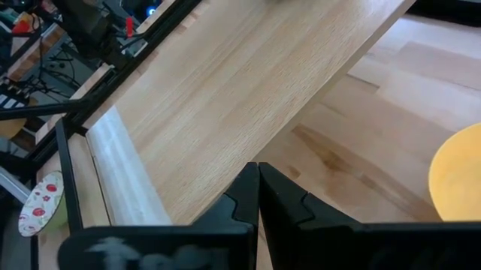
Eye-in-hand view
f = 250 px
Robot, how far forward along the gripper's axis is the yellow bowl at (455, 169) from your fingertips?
I'd say 9.6 cm.
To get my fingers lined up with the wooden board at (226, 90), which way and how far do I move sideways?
Something like 2.2 cm left.
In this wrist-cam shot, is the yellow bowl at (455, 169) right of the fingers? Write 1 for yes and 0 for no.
1
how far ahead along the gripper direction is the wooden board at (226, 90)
About 11.4 cm, forward only.
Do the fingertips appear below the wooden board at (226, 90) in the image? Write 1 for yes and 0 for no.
1.
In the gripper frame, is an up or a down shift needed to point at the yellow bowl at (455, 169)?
Move down.
